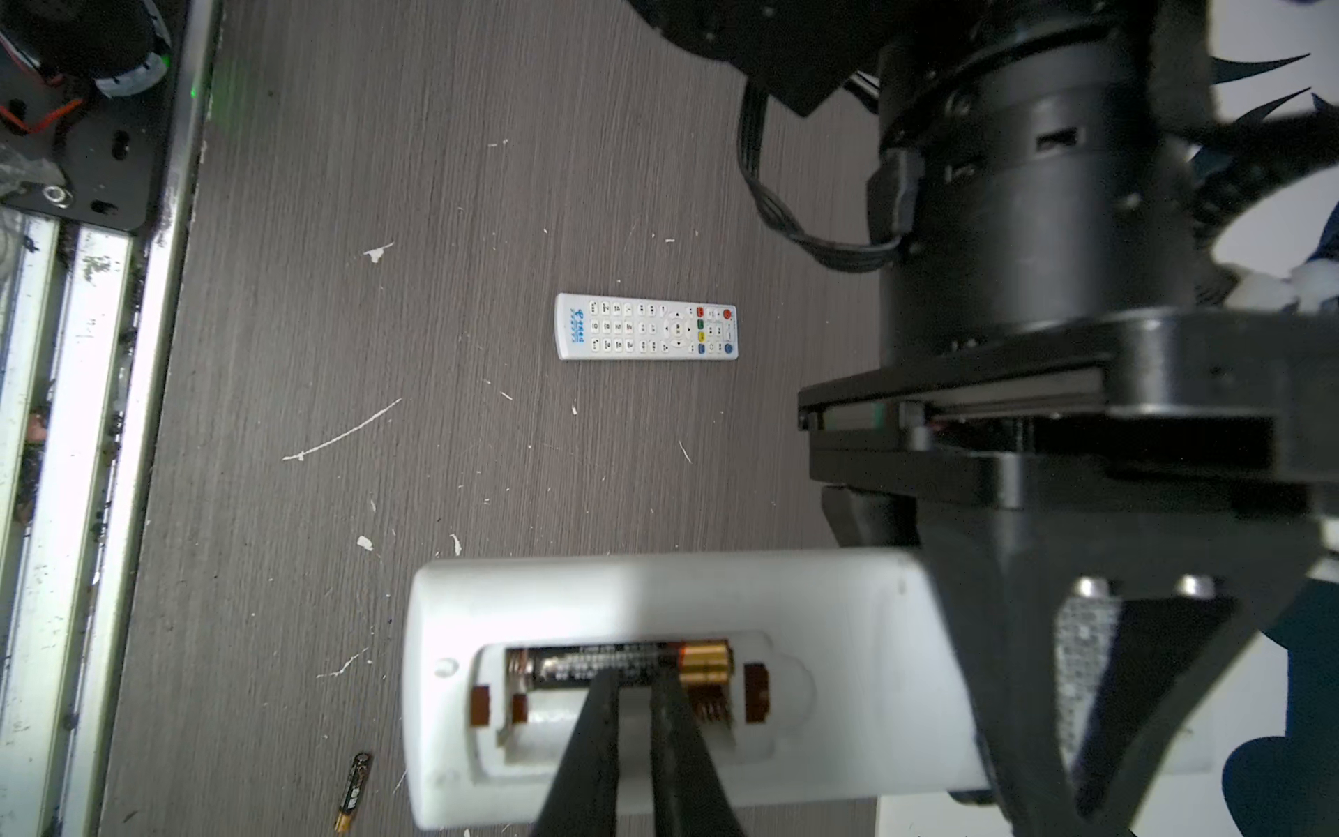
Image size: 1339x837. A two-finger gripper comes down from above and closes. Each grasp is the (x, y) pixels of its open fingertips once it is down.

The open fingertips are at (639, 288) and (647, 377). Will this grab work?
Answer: Yes

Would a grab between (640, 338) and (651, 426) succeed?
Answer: No

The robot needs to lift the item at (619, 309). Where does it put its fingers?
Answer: [[646, 292], [651, 372]]

